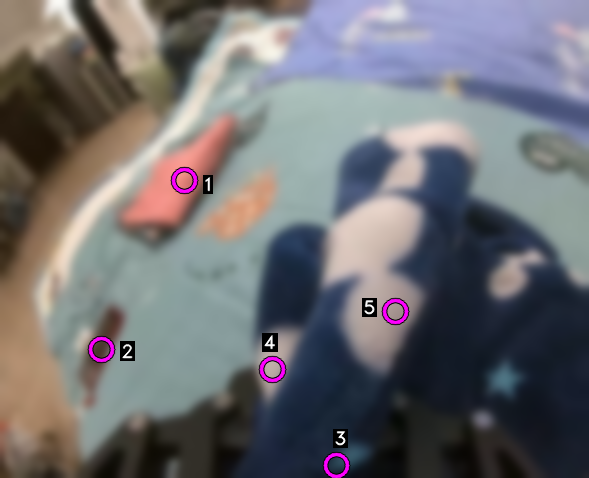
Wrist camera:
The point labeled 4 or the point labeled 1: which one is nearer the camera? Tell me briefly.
Should be the point labeled 4.
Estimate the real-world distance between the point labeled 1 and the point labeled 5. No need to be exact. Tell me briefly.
I'd say 0.49 metres.
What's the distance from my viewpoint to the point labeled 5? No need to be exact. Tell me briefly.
About 0.07 metres.
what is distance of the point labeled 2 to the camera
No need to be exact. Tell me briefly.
Close to 0.38 metres.
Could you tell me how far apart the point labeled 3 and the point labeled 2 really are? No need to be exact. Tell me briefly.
I get 0.49 metres.
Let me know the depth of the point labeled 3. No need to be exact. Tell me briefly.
That's 0.05 metres.
